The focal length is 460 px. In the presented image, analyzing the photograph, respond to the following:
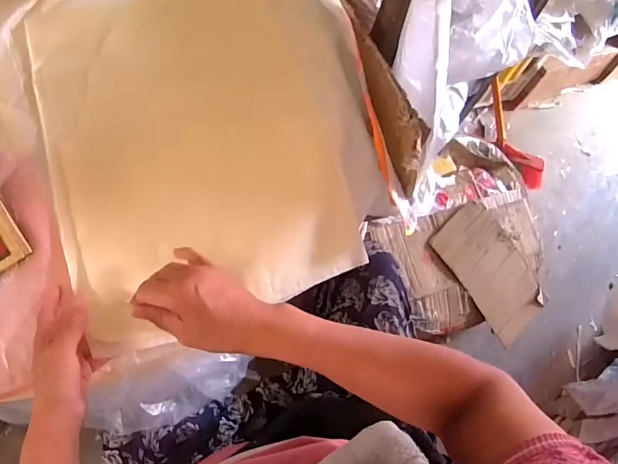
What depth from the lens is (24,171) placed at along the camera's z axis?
46.9 cm

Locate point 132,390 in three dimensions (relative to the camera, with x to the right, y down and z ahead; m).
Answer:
(-0.183, 0.177, 0.454)

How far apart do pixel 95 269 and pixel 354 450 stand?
0.315m

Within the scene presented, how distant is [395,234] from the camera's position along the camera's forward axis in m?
1.002

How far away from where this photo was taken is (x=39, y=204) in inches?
17.95

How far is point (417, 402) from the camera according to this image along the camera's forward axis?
1.162ft

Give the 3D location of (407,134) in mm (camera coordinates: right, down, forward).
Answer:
(116, -107, 511)

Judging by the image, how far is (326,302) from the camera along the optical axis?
625 mm

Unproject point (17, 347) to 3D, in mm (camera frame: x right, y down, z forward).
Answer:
(-292, 129, 396)

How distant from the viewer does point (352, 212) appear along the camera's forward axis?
1.811ft

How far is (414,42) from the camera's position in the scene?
499 millimetres

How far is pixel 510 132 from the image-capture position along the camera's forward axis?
155.7 cm

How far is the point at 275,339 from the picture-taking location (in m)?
0.369
